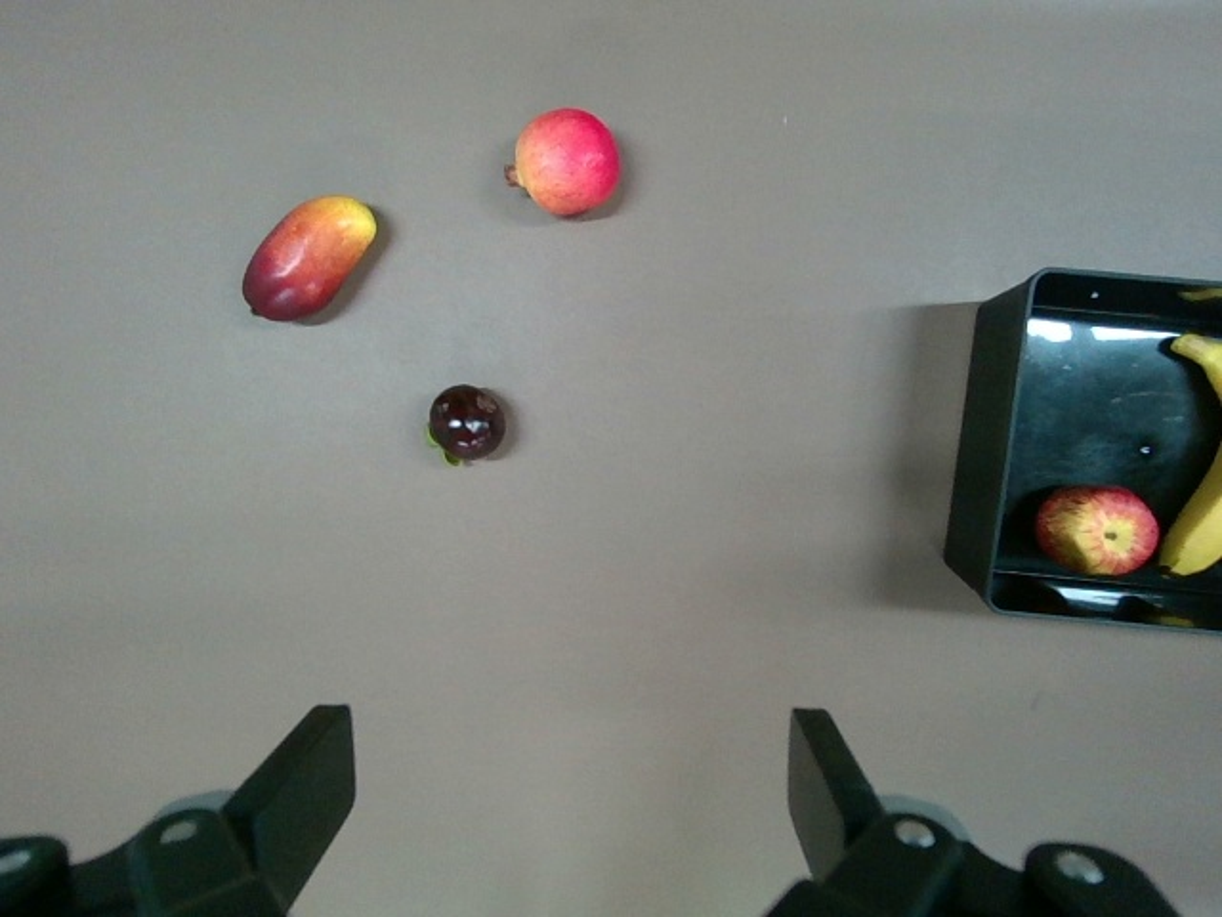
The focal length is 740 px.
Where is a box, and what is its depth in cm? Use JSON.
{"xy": [1079, 392], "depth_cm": 60.0}
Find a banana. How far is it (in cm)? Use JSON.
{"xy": [1190, 549], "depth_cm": 58.1}
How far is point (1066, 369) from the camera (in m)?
0.598
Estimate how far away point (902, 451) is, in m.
0.613
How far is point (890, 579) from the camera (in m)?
0.624
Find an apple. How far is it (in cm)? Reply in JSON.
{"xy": [1096, 530], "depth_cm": 54.3}
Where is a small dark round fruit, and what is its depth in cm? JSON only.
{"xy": [464, 419], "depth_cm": 57.6}
